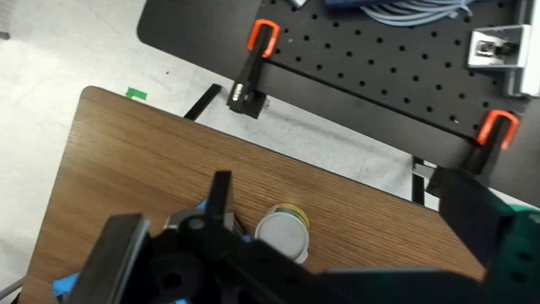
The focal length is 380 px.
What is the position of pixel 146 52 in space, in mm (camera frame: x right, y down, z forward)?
(-429, -347, 1334)

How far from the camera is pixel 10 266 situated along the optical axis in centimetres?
148.5

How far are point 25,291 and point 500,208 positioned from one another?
0.671 m

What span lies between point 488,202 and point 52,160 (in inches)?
61.42

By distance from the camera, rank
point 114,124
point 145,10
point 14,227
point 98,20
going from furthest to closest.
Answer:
point 14,227 → point 98,20 → point 114,124 → point 145,10

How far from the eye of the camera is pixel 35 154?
1430 millimetres

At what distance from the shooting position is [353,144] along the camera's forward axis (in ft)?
4.099

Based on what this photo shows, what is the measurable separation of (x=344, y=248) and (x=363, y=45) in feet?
0.861

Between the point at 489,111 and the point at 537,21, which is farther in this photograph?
the point at 489,111

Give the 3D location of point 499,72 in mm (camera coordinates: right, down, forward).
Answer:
(243, -84, 402)

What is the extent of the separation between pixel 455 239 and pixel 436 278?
0.453 meters

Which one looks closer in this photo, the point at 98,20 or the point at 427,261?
the point at 427,261

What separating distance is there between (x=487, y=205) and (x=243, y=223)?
0.430 m

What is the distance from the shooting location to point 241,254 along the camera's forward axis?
0.093 metres

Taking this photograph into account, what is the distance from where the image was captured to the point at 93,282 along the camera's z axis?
90 millimetres

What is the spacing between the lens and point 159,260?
110 millimetres

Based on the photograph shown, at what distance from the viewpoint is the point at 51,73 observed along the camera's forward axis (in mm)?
1397

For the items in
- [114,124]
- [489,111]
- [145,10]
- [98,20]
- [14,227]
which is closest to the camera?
[489,111]

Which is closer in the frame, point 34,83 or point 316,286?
point 316,286

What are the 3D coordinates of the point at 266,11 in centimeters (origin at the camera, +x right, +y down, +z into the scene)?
(-0.4, -16.5, 44.7)

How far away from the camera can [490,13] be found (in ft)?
1.321

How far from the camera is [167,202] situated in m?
0.553

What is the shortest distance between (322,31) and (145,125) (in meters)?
0.285
